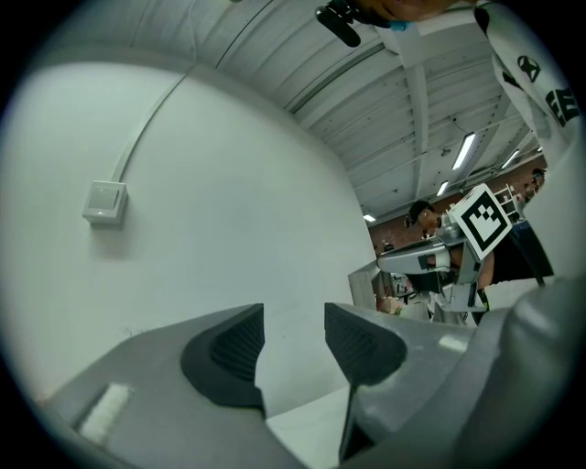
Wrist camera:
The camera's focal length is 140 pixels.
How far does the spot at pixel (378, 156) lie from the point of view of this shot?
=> 1867 mm.
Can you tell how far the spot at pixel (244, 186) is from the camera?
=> 459 mm.
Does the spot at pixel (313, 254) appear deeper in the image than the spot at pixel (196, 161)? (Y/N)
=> Y.
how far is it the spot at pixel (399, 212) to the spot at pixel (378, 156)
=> 3851 mm.
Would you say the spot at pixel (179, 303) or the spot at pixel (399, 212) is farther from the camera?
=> The spot at pixel (399, 212).
